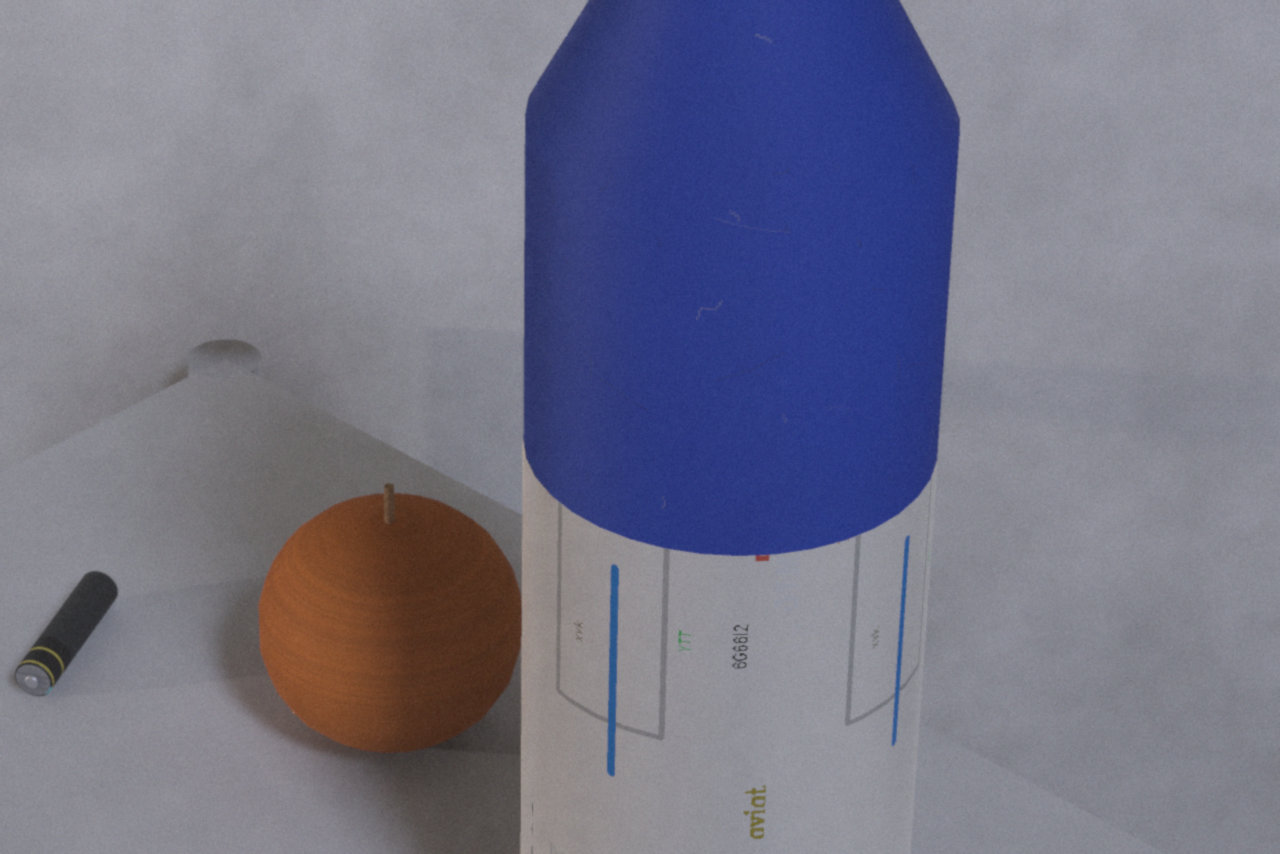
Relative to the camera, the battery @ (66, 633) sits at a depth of 105.7 cm.
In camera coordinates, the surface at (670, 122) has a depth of 79.4 cm.
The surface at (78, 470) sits 113.9 cm from the camera.
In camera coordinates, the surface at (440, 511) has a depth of 101.9 cm.
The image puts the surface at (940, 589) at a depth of 130.5 cm.
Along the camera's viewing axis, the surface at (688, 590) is 84.0 cm out.
